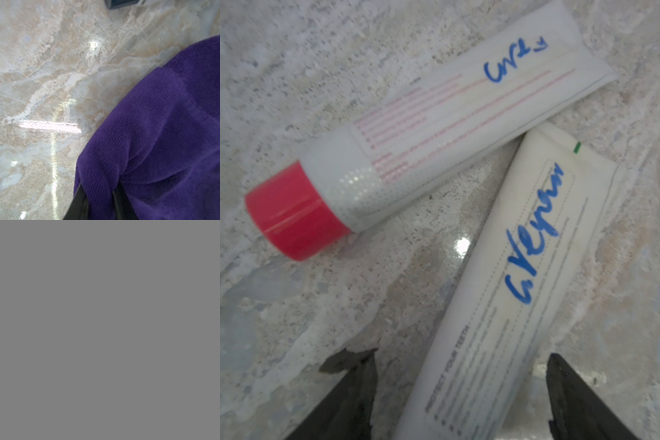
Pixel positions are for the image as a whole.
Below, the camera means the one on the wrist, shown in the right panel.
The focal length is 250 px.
**Question:** gripper has to go left to reach the red cap at (297, 211)? Reply YES or NO.
**Answer:** YES.

**Question:** teleop check: sideways distance from claw to the cream toothpaste tube at (512, 275)? Measure in centimeters.
**Answer:** Right 1.8 centimetres.

**Question:** Along the direction of approach, how far does the cream toothpaste tube at (512, 275) lie ahead of the tips? Measure in centimeters.
**Answer:** 1.5 centimetres.

